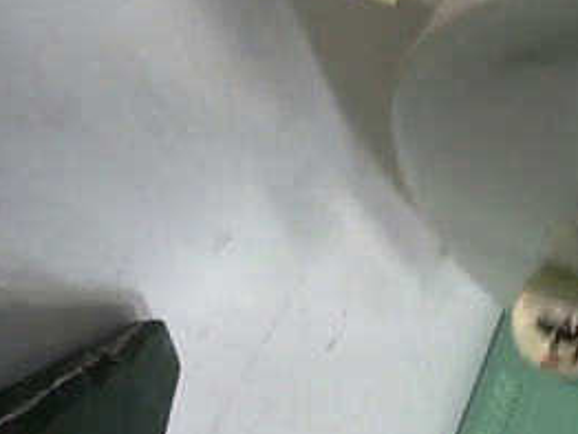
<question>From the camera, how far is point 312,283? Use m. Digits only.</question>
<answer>0.199</answer>
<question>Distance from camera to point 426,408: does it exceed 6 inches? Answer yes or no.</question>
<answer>yes</answer>
